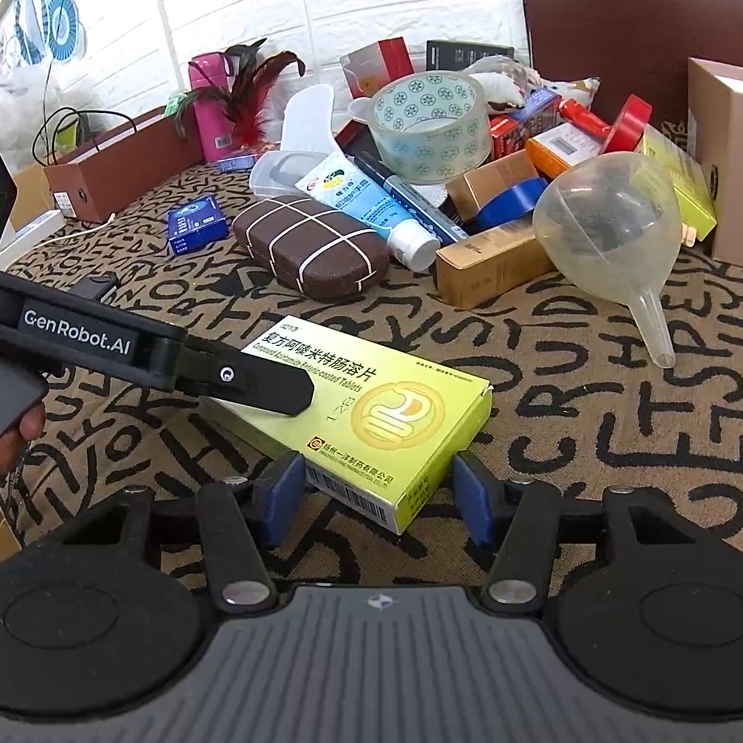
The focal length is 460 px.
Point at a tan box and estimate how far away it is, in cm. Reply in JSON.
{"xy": [477, 269], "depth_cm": 24.2}
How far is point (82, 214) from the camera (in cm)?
60.8
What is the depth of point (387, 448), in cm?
15.7
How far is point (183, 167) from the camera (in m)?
0.67
